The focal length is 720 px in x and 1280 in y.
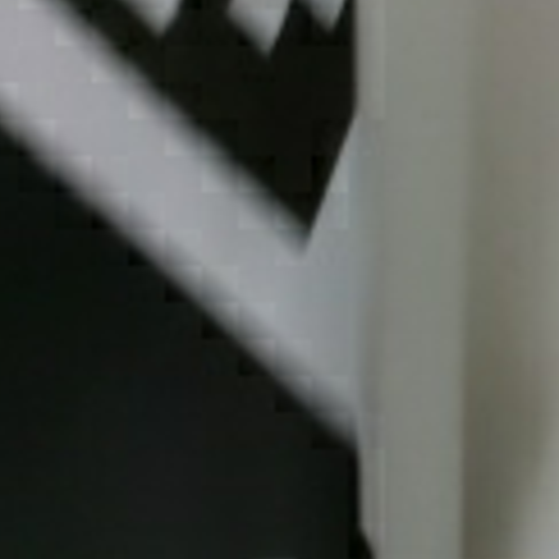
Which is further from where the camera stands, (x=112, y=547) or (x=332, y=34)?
(x=112, y=547)

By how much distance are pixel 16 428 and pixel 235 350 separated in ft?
0.11

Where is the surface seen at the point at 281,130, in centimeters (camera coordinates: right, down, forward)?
(0.0, -1.1, 9.9)

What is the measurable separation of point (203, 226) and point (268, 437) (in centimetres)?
2.1

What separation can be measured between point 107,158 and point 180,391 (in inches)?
0.86

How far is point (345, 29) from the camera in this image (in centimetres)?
9.5

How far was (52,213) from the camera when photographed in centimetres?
10.3

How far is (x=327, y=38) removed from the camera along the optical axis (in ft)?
0.31

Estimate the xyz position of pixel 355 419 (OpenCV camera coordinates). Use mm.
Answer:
(11, 12, 108)

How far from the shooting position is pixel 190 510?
11.3 centimetres

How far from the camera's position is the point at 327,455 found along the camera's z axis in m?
0.11

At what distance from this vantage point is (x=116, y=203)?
0.336 feet

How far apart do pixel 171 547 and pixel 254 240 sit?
0.03 meters

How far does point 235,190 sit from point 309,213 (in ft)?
0.03

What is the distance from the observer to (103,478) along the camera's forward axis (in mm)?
113

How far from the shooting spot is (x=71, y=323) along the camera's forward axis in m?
0.11

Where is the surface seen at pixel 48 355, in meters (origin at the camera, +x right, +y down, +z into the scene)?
(-0.033, 0.006, 0.108)

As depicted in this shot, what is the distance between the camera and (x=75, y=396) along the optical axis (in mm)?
110
